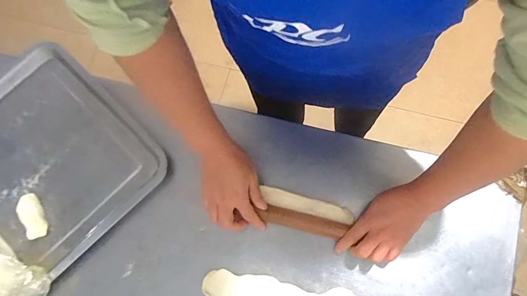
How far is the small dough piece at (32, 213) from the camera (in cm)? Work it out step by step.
Edges: (23, 194), (40, 237)
Actual size ≈ 7.4 cm
Size in the image = √((40 − 23)² + (237 − 194)²) = 46 px
Focal length ≈ 320 px
Distance from the camera = focal length × actual size / size in the image = 320 × 7.4 / 46 = 51.5 cm
